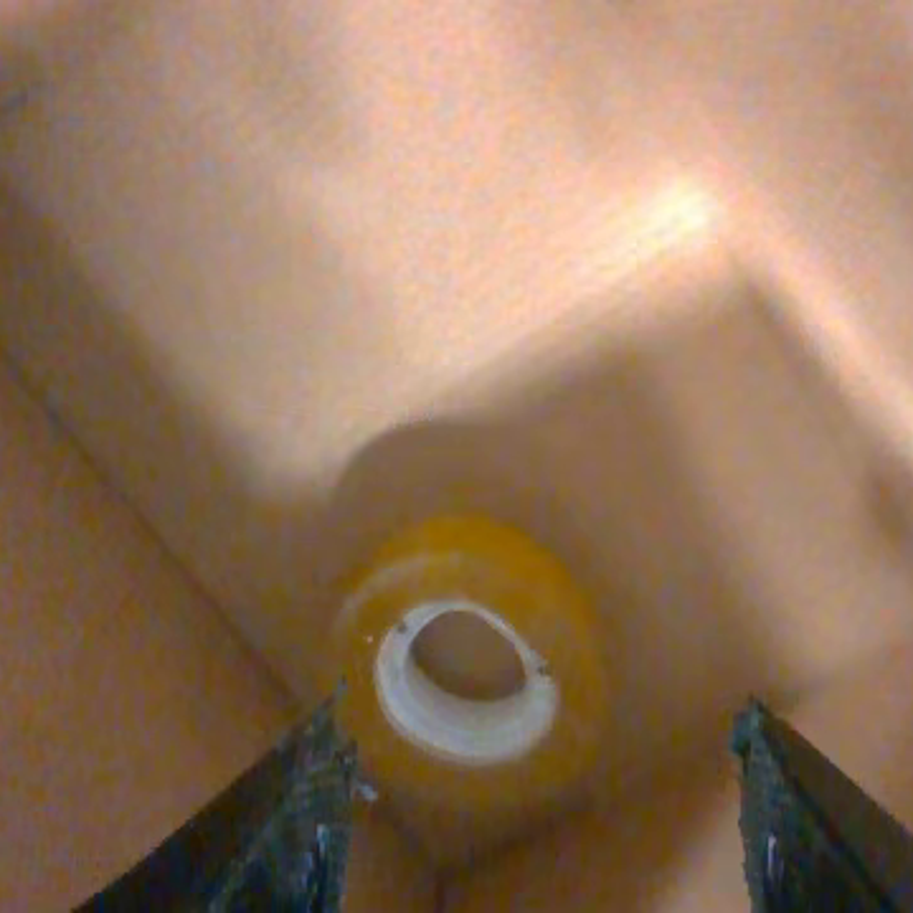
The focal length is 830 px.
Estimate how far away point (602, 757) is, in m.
0.182
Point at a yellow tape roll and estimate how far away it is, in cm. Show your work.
Location: (485, 757)
Edge pixels: (342, 673), (600, 654)
Size in the image = √((600 - 342)² + (673 - 654)²) = 259 px
Physical size ≈ 5.3 cm
Distance = focal length × physical size / size in the image = 830 × 5.3 / 259 = 17.0 cm
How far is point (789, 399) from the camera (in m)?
0.161
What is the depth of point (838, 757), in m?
0.161
